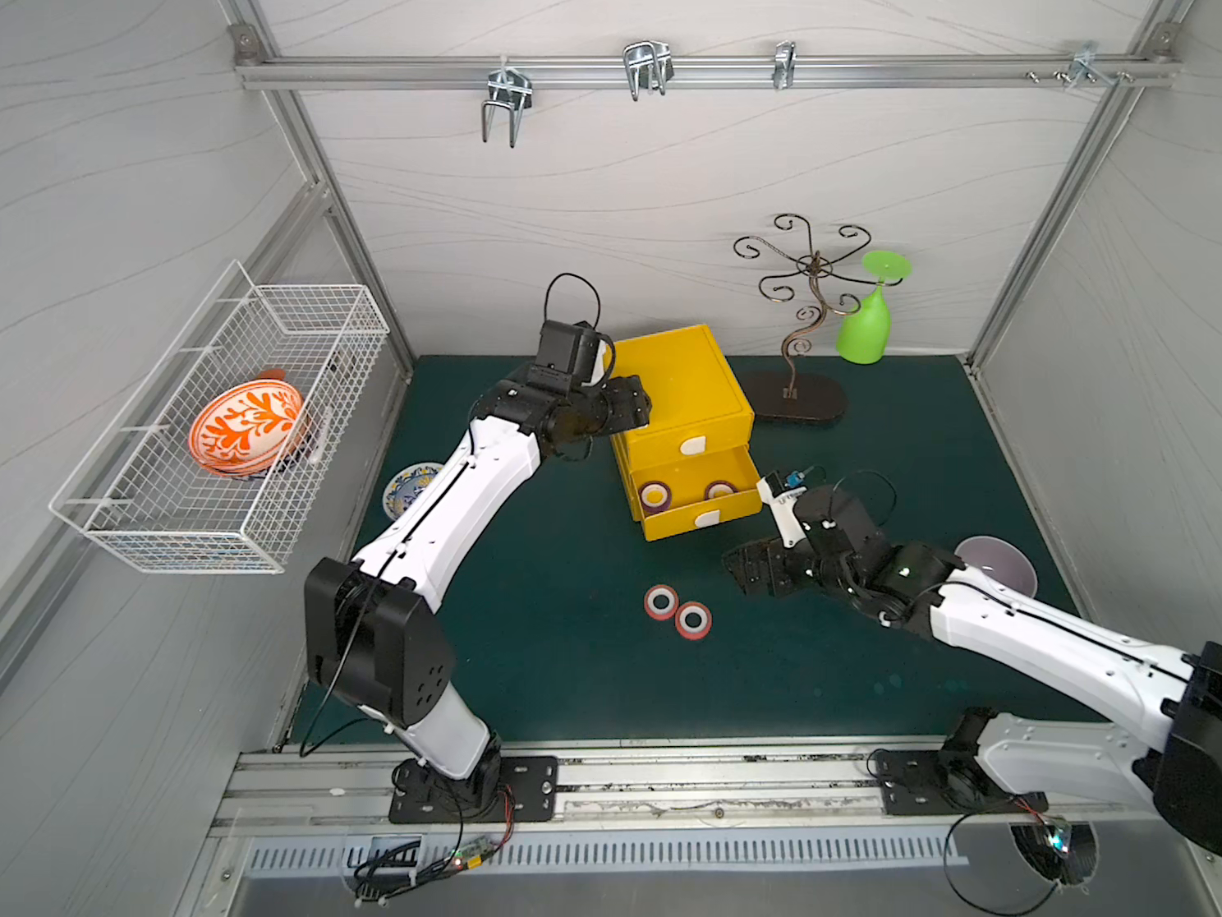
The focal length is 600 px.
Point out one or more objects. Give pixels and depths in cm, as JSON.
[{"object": "green plastic wine glass", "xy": [862, 334], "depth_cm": 97.5}, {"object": "orange white patterned bowl", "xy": [246, 428], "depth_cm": 68.3}, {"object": "aluminium top rail", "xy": [1154, 73], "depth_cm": 80.6}, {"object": "white wire basket", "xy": [225, 452], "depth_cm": 65.7}, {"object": "bronze scroll metal stand", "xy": [787, 393], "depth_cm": 115.4}, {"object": "aluminium base rail", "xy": [601, 791], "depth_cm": 76.1}]
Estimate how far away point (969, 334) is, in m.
1.235
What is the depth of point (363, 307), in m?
0.782
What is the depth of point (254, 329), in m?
0.770
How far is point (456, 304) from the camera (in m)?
1.150
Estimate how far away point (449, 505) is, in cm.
50.0
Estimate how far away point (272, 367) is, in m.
0.787
